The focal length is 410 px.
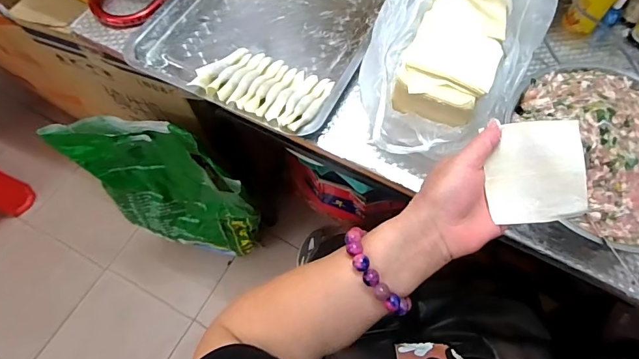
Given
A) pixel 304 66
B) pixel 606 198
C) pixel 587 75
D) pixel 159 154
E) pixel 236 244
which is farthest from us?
pixel 236 244

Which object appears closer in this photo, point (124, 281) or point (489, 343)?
point (489, 343)

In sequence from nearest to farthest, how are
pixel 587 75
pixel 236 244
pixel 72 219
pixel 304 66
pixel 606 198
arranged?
pixel 606 198
pixel 587 75
pixel 304 66
pixel 236 244
pixel 72 219

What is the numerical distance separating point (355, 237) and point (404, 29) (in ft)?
0.840

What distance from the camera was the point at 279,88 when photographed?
1.742 feet

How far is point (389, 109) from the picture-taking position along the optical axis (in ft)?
1.430

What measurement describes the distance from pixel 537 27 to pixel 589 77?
91 millimetres

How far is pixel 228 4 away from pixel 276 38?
99 mm

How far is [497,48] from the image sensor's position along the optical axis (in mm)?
424

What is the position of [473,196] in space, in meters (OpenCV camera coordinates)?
(0.126, 0.014, 0.323)

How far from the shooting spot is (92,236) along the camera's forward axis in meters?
1.406

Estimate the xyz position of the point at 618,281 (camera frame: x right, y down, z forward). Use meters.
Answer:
(0.334, 0.114, 0.430)

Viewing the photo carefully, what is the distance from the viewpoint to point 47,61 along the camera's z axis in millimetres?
989

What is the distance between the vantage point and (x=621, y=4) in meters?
0.546

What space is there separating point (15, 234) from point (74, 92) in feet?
1.515

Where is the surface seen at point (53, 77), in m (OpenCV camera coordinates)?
(-0.621, -0.242, 1.031)

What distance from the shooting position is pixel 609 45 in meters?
0.572

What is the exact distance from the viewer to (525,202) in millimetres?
334

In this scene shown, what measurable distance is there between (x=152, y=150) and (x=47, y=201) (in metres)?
0.720

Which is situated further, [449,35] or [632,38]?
[632,38]

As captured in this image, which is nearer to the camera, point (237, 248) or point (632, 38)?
point (632, 38)

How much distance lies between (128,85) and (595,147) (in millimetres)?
750

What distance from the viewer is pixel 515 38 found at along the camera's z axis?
0.463 m
